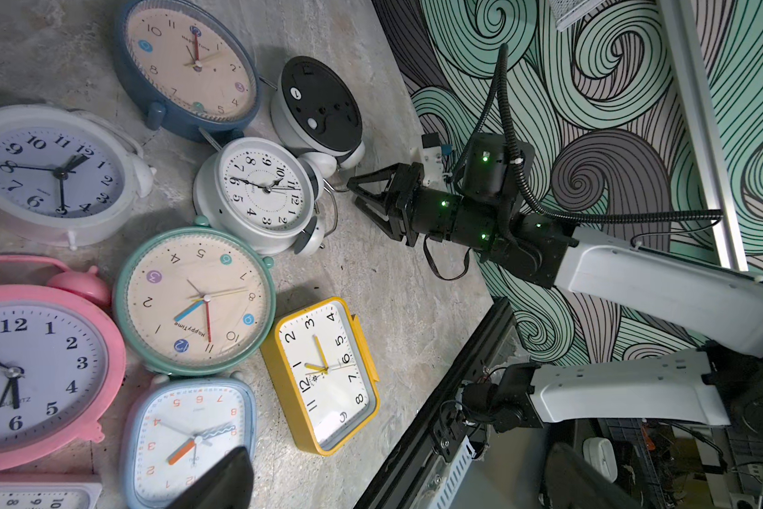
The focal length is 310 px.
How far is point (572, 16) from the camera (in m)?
0.452
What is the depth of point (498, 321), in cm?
70.1
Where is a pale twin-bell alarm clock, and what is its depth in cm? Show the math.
Location: (56, 181)
Endpoints: (39, 242), (70, 112)
Apparent size = √((70 - 39)² + (242 - 112)²) = 134 px
Actual size ≈ 9.4 cm
Depth = focal length · actual size / apparent size = 310 · 9.4 / 134 = 21.7 cm
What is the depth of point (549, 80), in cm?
56.1
